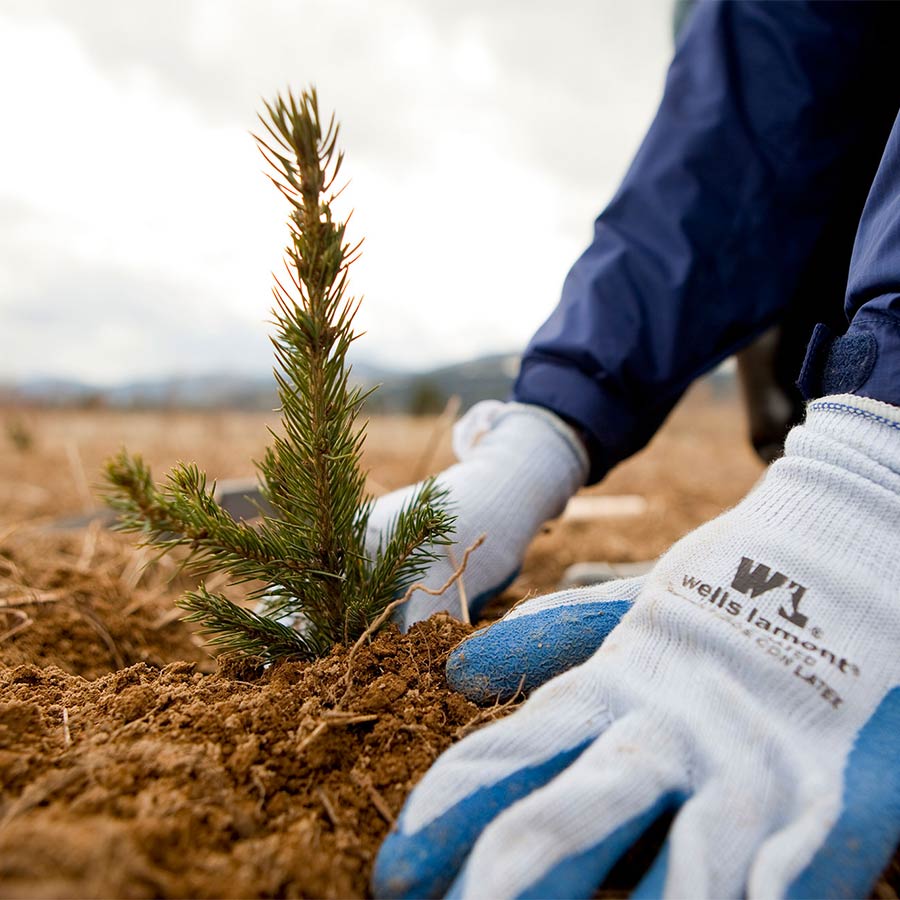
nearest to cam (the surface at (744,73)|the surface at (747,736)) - The surface at (747,736)
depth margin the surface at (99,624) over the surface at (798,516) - 12.1 centimeters
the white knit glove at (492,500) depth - 45.9 centimeters
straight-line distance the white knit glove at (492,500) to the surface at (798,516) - 15.9 centimeters
